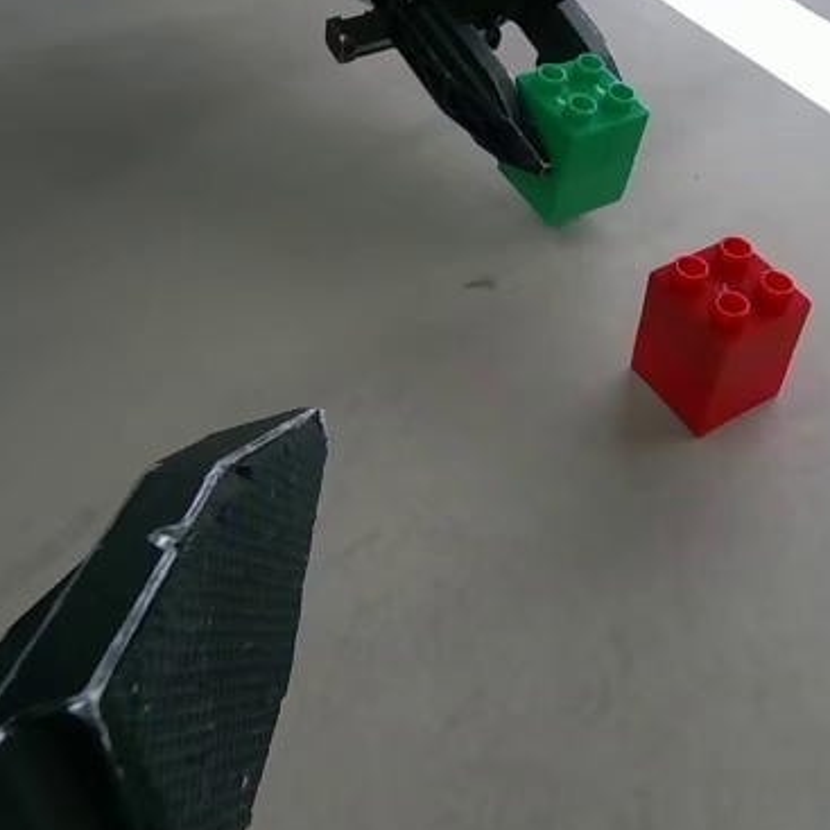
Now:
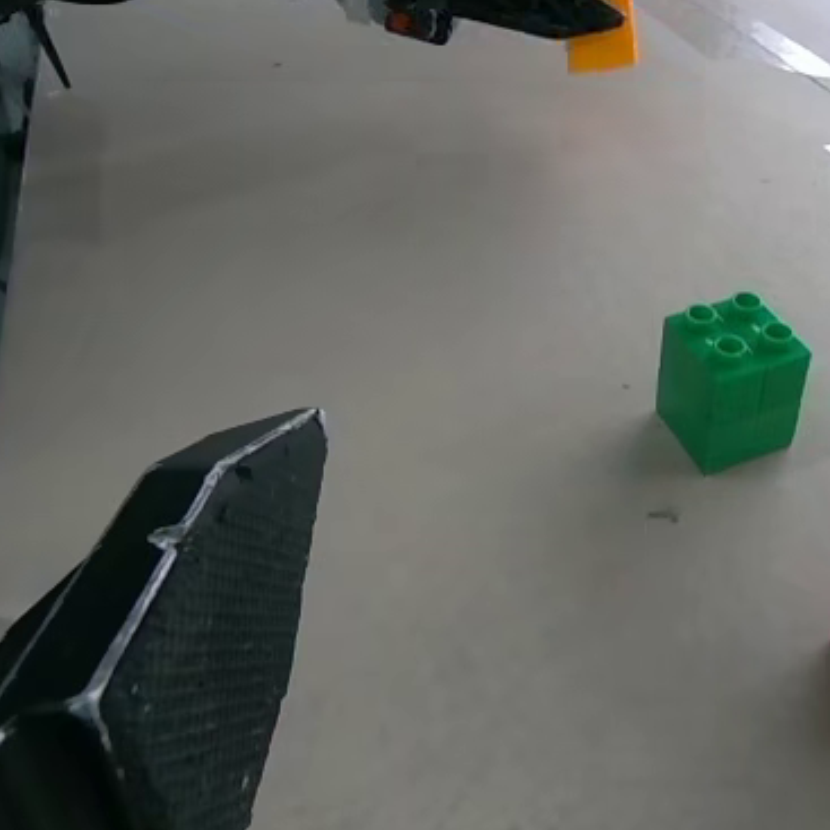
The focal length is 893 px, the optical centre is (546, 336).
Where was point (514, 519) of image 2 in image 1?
[345, 298]
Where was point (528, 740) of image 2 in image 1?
[378, 466]
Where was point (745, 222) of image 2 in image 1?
hidden
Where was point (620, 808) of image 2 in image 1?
[463, 504]
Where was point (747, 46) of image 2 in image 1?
out of view
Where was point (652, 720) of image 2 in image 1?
[484, 438]
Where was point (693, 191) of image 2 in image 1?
hidden
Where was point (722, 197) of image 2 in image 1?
hidden
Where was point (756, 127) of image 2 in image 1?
out of view
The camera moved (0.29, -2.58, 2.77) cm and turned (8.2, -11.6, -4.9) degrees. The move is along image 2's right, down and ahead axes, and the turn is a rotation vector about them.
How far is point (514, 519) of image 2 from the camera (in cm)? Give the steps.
In image 1: (345, 298)
Lens distortion: small
With the camera's turn undone = (345, 298) rotated by (-8.2, 11.6, 4.9) degrees = (527, 417)
Disparity in y = 417 - 519 = -102 px
Pixels from centre = 417 - 336 = 81 px
Depth = (focal length × move down - pixels from centre × move ahead) / disparity = (893 × (-2.58) - 81 × 2.77) / (-102) = (-2303.94 - 224.37) / (-102) = -2528.31 / (-102) = 24.8 cm
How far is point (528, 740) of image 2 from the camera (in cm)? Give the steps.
In image 1: (378, 466)
Lens distortion: small
With the camera's turn undone = (378, 466) rotated by (-8.2, 11.6, 4.9) degrees = (542, 589)
Disparity in y = 589 - 740 = -151 px
Pixels from centre = 589 - 336 = 253 px
Depth = (focal length × move down - pixels from centre × move ahead) / disparity = (893 × (-2.58) - 253 × 2.77) / (-151) = (-2303.94 - 700.81) / (-151) = -3004.75 / (-151) = 19.9 cm
